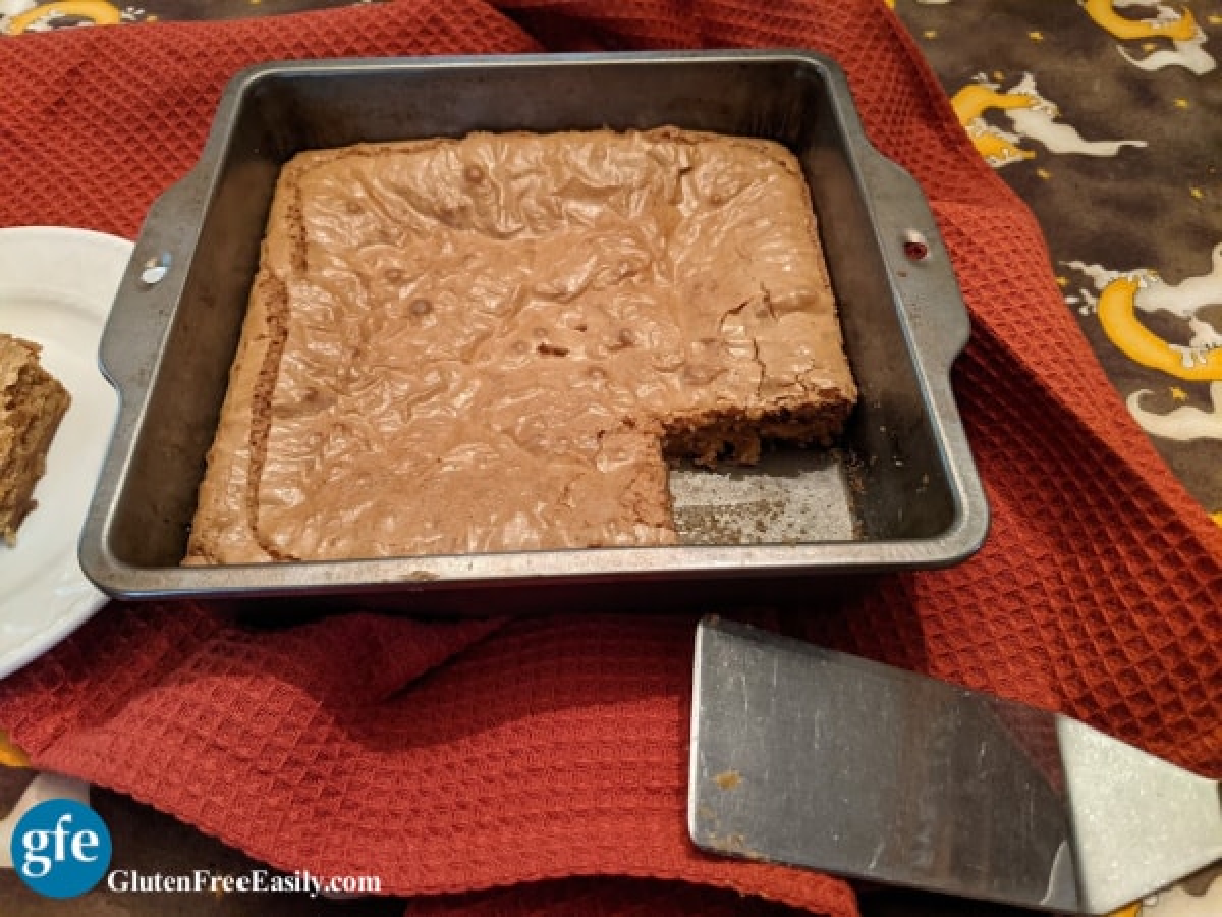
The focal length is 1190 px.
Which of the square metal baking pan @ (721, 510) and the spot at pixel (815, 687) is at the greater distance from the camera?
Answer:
square metal baking pan @ (721, 510)
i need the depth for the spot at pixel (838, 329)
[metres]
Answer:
0.369
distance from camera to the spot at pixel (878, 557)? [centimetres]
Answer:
29.6
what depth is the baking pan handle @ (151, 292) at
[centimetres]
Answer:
34.0
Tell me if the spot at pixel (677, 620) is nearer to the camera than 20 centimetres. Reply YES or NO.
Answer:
NO.
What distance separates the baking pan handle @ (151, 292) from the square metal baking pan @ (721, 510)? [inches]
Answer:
7.0
